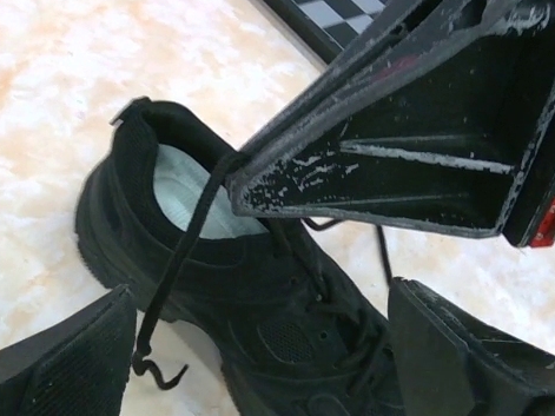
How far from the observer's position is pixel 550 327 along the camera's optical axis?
405 millimetres

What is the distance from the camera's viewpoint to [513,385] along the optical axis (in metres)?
0.08

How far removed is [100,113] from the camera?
0.39 meters

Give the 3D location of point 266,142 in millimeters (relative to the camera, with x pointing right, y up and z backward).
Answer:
(-3, 19, -150)

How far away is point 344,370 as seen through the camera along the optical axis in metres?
0.25

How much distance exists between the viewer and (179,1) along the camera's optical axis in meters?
0.50

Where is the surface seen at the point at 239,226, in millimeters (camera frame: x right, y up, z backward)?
(-21, -11, -288)

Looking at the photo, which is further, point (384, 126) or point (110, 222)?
point (110, 222)

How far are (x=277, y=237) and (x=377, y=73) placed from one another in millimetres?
128

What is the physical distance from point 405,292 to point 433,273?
0.917 ft

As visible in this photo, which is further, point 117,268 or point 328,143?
point 117,268

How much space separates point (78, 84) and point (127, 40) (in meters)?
0.07

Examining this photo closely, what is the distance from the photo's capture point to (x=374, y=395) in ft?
0.82

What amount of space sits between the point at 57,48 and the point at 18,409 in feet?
1.33

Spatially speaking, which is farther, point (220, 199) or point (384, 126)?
point (220, 199)

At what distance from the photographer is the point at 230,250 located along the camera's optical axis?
243 mm

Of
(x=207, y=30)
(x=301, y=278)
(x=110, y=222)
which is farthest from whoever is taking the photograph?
(x=207, y=30)

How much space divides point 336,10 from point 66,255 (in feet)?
1.23

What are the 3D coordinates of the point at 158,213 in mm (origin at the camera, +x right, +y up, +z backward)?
(-59, -3, -251)

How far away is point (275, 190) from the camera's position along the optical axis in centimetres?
15.0

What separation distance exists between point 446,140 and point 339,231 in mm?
252

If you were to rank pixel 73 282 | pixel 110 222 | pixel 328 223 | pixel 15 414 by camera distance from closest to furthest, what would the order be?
pixel 15 414, pixel 110 222, pixel 73 282, pixel 328 223

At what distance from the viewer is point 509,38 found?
127mm
